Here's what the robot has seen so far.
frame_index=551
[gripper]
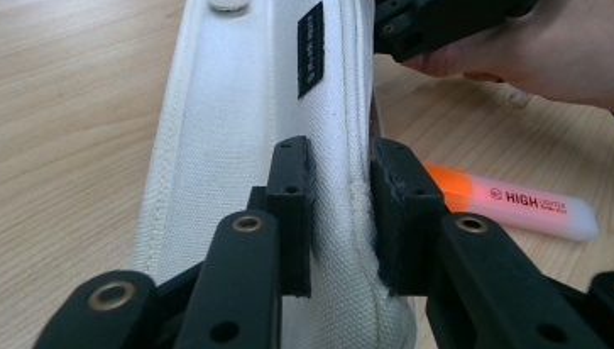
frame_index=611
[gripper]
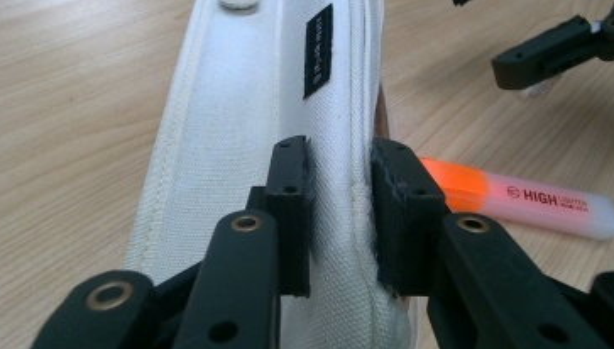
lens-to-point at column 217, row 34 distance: 21.7 centimeters.
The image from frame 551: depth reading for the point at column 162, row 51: 22.4 centimeters.
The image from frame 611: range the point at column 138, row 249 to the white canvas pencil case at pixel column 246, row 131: 7.3 centimeters.
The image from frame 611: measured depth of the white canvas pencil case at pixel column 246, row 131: 18.5 centimeters.
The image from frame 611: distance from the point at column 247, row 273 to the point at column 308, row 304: 4.2 centimeters.
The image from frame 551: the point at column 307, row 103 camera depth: 13.4 centimeters.
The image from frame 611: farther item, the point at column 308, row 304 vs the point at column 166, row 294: The point at column 308, row 304.
